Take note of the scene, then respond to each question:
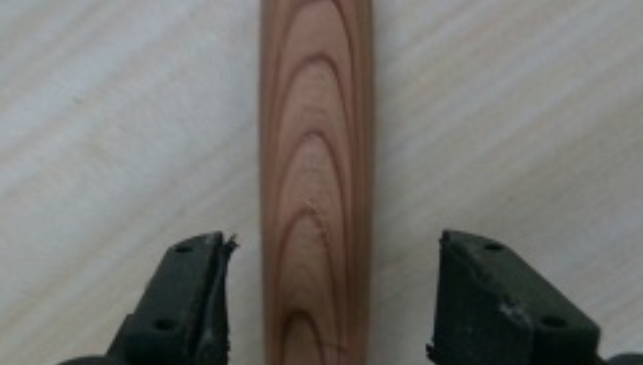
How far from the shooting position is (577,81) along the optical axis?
0.433 feet

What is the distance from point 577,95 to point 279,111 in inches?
2.73

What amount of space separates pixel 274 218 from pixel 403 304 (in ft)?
0.156

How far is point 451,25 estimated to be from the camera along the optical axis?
132mm

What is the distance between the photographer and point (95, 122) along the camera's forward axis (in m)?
0.134

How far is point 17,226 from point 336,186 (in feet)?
0.275

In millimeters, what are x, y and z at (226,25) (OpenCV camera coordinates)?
(-21, -35, 133)

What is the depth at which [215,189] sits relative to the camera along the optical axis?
0.136 m

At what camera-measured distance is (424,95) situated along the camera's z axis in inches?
5.25

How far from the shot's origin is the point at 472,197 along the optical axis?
135mm

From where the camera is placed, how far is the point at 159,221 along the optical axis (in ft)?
0.449

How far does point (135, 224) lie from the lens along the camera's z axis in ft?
0.449

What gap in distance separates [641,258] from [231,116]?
99 millimetres

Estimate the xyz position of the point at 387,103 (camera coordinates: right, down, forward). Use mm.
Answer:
(15, -18, 135)

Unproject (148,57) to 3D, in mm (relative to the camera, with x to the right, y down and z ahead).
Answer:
(-39, -28, 133)

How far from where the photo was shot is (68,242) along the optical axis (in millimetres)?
137

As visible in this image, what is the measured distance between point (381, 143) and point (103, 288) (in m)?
0.076

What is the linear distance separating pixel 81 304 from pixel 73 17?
68 mm
